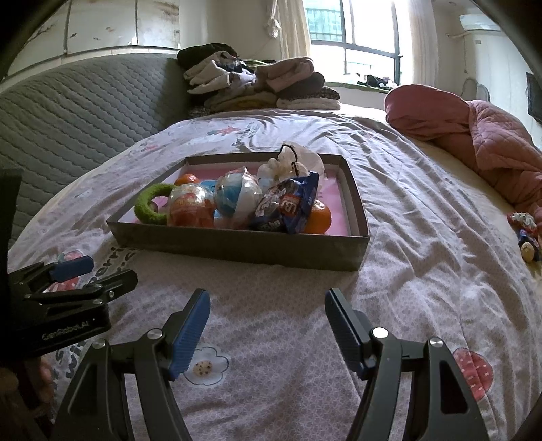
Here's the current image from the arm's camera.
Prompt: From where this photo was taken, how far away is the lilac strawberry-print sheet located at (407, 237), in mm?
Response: 195 millimetres.

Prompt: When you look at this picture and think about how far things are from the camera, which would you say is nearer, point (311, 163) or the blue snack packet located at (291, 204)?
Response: The blue snack packet located at (291, 204).

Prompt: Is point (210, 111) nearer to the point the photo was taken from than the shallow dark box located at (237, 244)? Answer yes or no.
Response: No.

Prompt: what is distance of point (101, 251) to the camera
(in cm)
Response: 21 centimetres.

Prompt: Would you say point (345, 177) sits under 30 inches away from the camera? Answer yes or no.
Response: Yes.

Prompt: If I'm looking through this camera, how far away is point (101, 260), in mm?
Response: 199 millimetres.

